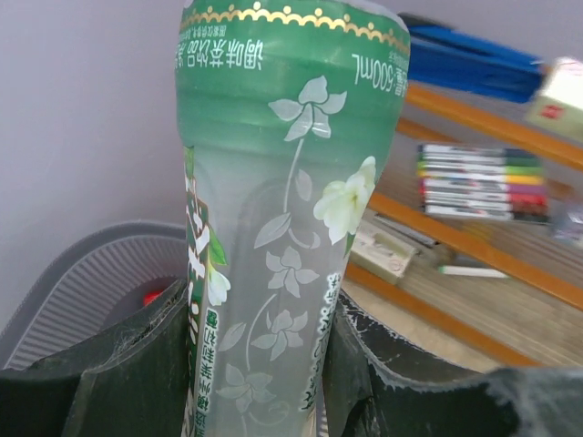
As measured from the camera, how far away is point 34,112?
0.258 m

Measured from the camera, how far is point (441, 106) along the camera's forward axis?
1.191 feet

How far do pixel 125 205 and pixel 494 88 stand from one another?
1.216 feet

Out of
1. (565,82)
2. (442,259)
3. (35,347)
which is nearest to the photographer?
(35,347)

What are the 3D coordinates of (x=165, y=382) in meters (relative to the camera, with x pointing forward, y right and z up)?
(0.093, -0.031, -0.040)

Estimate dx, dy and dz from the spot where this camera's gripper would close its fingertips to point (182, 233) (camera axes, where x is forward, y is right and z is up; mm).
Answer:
(158, -73, 14)

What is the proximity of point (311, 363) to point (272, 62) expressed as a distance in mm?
75

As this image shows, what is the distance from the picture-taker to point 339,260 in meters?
0.098

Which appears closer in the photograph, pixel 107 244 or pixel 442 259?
pixel 107 244

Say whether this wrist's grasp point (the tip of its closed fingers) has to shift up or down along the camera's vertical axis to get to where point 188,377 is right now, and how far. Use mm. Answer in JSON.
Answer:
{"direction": "down", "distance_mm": 23}

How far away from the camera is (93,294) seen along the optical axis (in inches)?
13.19

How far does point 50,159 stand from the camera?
28.9 cm

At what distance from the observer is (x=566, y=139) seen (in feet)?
1.129

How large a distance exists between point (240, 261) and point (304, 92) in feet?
0.131

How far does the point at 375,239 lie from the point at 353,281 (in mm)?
71

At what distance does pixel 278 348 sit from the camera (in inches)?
3.92

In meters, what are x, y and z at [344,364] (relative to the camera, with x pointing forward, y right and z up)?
(0.087, 0.012, -0.032)

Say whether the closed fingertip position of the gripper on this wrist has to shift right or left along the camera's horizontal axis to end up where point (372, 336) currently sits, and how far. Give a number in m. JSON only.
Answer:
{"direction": "right", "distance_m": 0.031}

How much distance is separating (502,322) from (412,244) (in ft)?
0.549

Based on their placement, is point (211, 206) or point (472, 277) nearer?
point (211, 206)

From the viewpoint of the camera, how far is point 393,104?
0.087 m

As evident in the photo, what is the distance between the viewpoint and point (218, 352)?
99 millimetres

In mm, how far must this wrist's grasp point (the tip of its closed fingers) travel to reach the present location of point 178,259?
218

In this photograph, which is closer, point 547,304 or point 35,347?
point 35,347

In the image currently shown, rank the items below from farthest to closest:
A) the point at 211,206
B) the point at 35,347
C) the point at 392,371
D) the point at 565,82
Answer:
the point at 565,82, the point at 35,347, the point at 211,206, the point at 392,371

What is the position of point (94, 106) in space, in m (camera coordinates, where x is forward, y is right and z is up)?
(0.295, -0.151, 0.086)

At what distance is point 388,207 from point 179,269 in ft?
0.819
